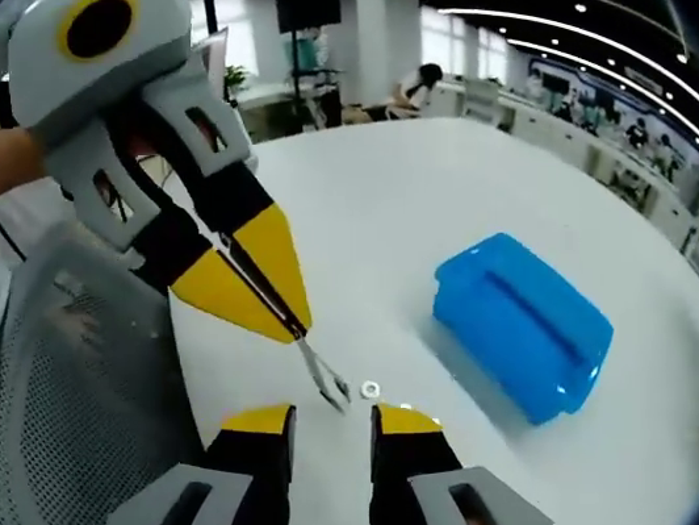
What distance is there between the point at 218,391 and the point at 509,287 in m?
0.307

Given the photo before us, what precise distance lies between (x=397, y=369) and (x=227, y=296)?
169mm

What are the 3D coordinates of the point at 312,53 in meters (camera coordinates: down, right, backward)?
(-1.334, -0.211, -1.393)

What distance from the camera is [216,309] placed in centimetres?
8.6

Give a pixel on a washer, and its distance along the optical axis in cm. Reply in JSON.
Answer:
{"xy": [371, 390], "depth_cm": 20.1}

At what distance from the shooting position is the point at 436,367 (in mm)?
214

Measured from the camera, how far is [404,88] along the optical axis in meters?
1.995

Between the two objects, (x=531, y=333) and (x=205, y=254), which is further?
(x=531, y=333)

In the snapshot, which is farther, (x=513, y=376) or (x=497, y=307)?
(x=497, y=307)

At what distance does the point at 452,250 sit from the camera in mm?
331

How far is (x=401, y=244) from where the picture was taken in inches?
13.33

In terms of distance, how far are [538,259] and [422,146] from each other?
1.614ft

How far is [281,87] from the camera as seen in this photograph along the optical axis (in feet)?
7.056

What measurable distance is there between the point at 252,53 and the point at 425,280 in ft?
15.162

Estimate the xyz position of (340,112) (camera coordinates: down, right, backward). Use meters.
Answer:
(-1.438, -0.062, -2.394)

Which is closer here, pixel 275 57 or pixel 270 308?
pixel 270 308

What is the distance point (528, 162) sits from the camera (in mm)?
636

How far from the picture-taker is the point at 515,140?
32.34 inches
